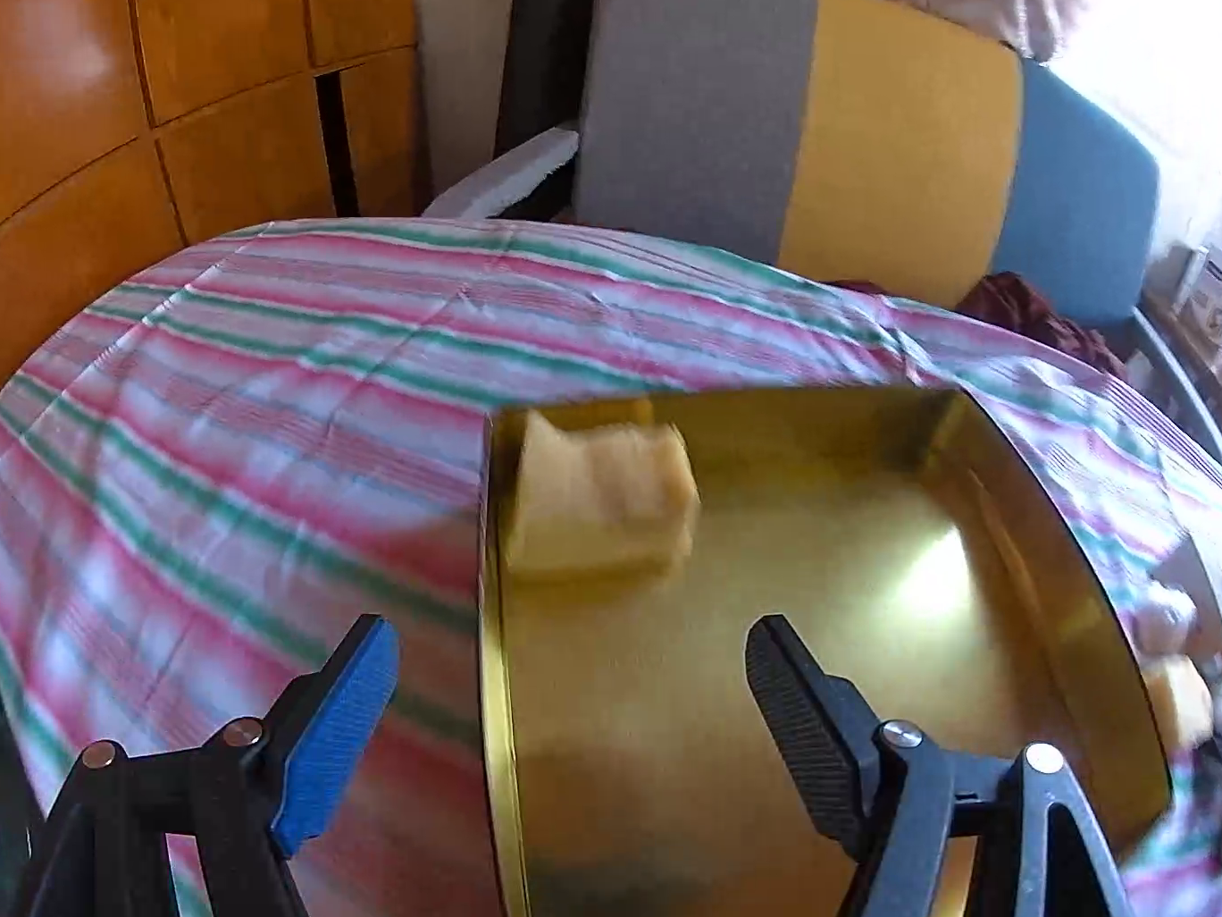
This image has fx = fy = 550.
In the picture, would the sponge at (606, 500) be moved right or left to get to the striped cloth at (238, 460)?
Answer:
left
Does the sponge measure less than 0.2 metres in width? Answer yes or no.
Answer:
Yes.
